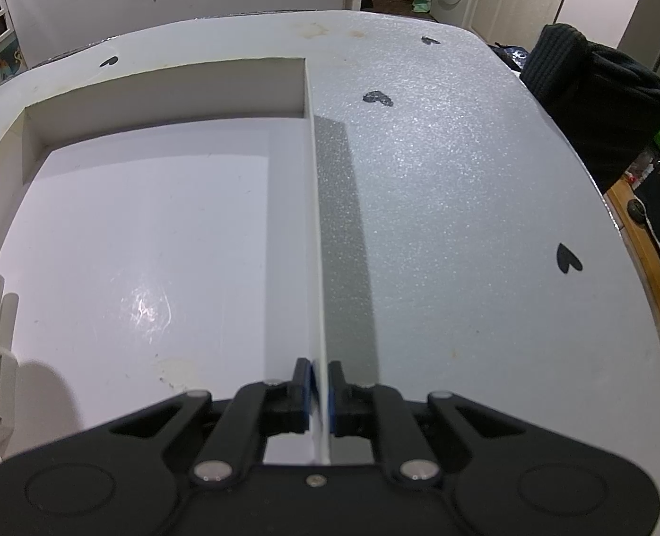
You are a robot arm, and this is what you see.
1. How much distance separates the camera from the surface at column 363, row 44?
Maybe 355 millimeters.
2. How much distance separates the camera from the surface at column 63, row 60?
Maybe 359 millimeters.
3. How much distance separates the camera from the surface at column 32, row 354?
Maybe 155 millimeters.
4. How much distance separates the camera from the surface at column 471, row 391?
Maybe 169 millimeters.
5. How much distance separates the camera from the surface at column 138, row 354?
Maybe 165 millimeters.
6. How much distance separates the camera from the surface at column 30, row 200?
Maybe 214 millimeters.
